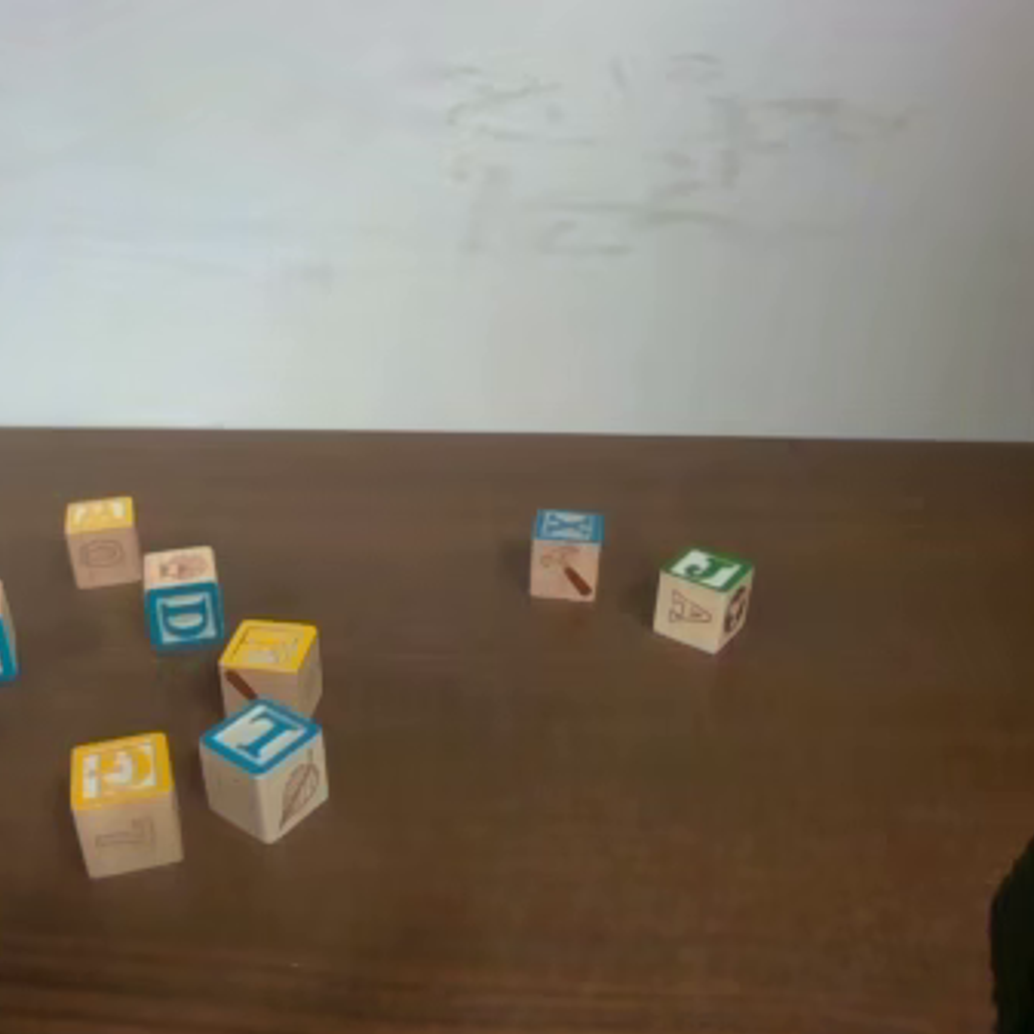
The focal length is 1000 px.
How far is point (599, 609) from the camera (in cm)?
46.1
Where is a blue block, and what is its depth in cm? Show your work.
Location: (182, 609)
Endpoints: (150, 622), (223, 611)
Apparent size = sqrt((223 - 150)**2 + (622 - 611)**2) = 74 px
Physical size ~ 3.1 cm
Distance = focal length * physical size / apparent size = 1000 * 3.1 / 74 = 41.9 cm
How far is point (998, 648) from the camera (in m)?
0.432
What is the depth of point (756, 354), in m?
0.611
